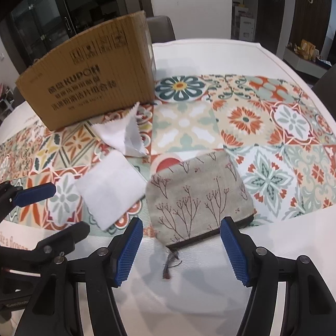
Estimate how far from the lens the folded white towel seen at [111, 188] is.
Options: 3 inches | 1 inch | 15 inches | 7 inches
7 inches
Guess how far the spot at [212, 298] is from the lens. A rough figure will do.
4 inches
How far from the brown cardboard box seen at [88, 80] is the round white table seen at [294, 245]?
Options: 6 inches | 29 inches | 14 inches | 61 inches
14 inches
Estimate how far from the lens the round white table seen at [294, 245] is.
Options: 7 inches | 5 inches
5 inches
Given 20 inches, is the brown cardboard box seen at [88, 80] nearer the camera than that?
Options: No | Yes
Yes
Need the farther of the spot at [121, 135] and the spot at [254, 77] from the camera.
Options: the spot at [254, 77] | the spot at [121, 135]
the spot at [254, 77]
